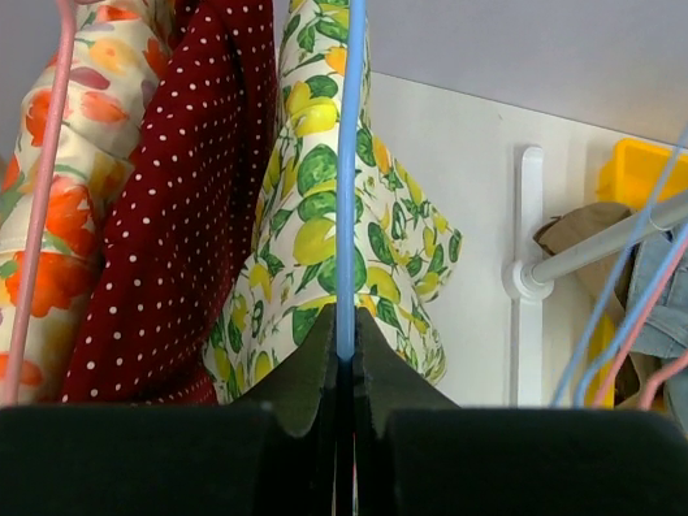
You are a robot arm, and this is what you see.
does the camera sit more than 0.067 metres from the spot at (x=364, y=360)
Yes
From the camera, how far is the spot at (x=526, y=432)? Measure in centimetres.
3.3
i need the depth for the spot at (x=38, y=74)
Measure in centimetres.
55.6
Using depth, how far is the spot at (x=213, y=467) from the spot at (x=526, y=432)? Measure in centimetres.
2.0
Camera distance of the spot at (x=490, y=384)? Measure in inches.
23.6
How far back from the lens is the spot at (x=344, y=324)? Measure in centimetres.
12.2
